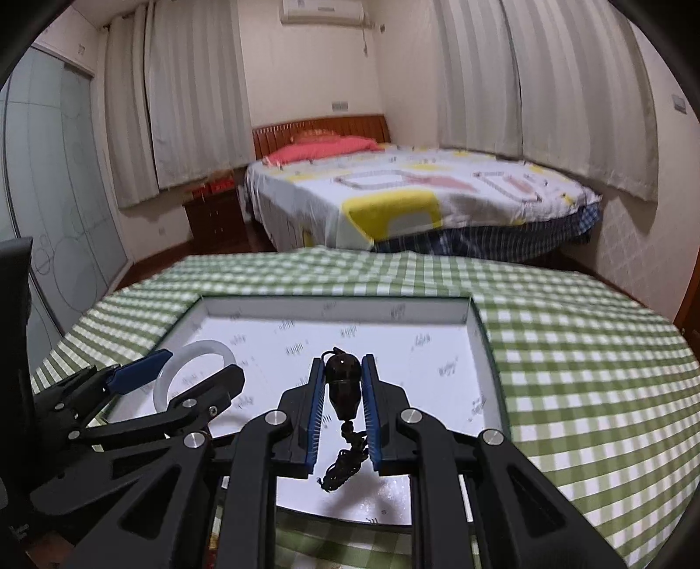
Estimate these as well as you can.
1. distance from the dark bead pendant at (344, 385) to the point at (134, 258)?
around 2815 millimetres
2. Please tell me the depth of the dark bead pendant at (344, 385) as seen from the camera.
around 110 millimetres
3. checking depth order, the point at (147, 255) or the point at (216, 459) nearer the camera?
the point at (216, 459)
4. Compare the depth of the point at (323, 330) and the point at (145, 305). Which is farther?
the point at (145, 305)
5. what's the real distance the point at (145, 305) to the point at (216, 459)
around 472 millimetres
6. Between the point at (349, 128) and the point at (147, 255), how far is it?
around 2351 millimetres
